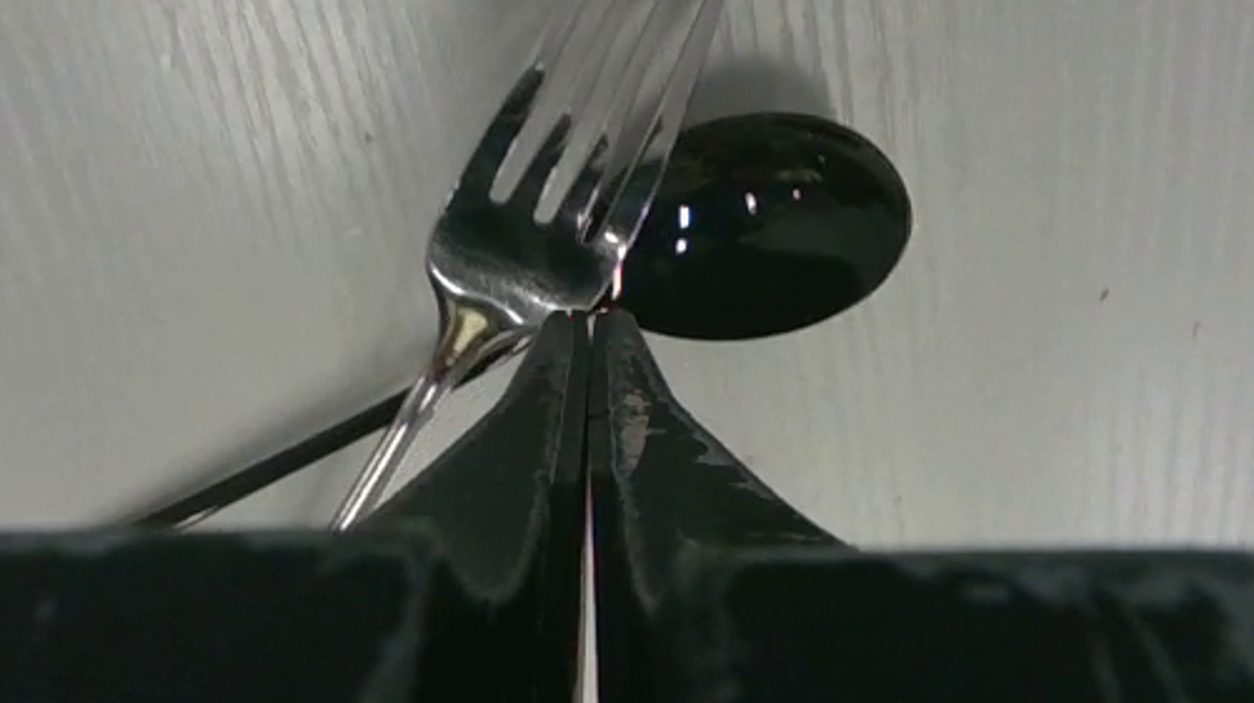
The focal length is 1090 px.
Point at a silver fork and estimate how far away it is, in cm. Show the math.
Pixel: (524, 263)
Edges: (450, 195), (614, 277)
Size in pixels = sqrt((614 - 450)**2 + (277 - 195)**2) = 183 px
Real size ~ 2.6 cm
Distance = focal length * real size / size in pixels = 1090 * 2.6 / 183 = 15.5 cm
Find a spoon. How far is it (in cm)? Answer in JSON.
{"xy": [777, 233], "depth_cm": 15.9}
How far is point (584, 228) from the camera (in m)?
0.15
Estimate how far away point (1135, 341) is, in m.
0.20
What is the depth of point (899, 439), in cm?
20.1
